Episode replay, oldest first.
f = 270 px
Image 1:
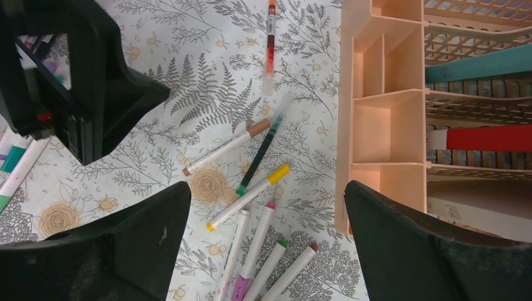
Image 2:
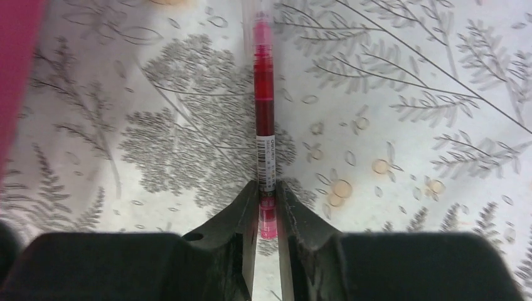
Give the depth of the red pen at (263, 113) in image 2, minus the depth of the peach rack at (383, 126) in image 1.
-8.4 in

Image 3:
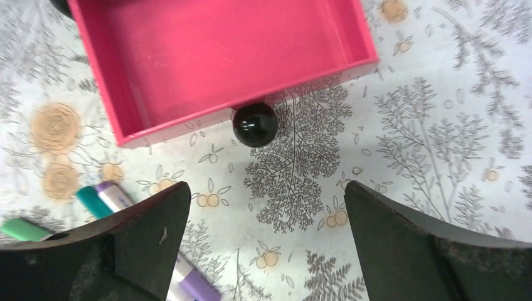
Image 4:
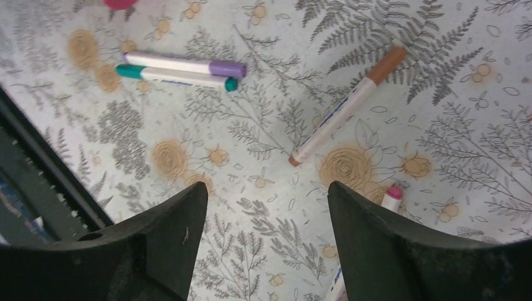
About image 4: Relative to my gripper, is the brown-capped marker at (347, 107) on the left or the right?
right

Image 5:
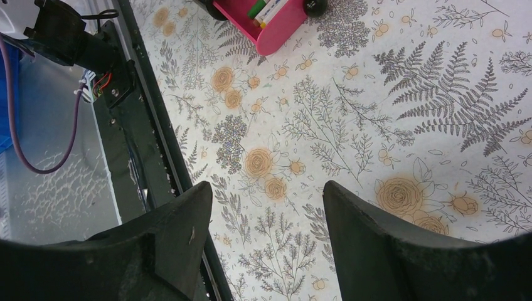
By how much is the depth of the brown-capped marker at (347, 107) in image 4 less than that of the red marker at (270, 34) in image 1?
5.9 in

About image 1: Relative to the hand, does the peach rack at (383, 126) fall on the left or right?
right

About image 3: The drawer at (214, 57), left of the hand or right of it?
left

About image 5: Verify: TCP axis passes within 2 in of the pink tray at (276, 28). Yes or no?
yes

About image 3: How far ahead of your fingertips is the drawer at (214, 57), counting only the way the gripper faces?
4.1 in

